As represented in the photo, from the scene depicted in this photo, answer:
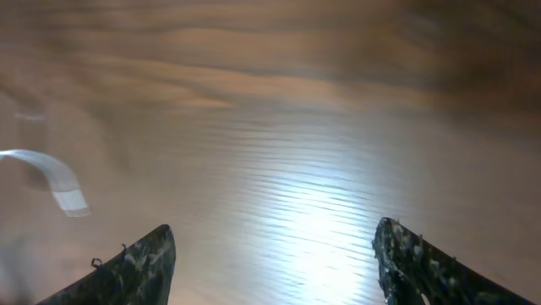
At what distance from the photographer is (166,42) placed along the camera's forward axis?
195 mm

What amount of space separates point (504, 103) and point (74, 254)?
16.83 inches

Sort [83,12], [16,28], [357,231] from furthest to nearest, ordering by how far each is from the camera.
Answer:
[16,28] > [83,12] > [357,231]

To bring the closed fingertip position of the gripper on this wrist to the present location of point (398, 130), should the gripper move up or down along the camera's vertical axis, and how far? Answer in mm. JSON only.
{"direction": "up", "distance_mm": 46}

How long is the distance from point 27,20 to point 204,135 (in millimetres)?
217

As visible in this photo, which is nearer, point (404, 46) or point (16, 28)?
point (404, 46)

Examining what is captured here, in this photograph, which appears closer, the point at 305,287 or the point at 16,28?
the point at 305,287

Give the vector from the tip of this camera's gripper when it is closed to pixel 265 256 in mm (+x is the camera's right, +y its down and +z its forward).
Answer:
(-2, 44, 111)

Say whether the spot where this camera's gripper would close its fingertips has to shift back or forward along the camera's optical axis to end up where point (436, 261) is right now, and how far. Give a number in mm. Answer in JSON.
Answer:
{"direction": "back", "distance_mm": 30}

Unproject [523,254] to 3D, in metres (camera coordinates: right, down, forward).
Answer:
(0.128, 0.052, 0.136)

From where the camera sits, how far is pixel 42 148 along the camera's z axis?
30.1cm

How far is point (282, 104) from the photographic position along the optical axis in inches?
6.69

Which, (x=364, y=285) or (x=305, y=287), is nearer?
(x=364, y=285)

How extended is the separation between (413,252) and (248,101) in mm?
132

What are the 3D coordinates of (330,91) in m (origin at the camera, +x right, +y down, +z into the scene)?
(0.035, -0.034, 0.156)

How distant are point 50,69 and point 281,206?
25.6 centimetres

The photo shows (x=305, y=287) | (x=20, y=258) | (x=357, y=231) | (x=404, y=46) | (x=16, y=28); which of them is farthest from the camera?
(x=20, y=258)

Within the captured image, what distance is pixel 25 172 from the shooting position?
0.331 meters

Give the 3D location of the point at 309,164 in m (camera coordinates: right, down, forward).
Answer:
(0.026, 0.008, 0.172)

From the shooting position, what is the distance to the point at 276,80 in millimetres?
167

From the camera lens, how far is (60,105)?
0.267 metres

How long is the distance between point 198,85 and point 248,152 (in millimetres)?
59

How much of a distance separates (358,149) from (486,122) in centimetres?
6.0

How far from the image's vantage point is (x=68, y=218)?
1.035 ft

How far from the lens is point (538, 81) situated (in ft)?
0.386

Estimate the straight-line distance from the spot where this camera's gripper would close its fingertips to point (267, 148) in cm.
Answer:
9.5

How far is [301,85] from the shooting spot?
162mm
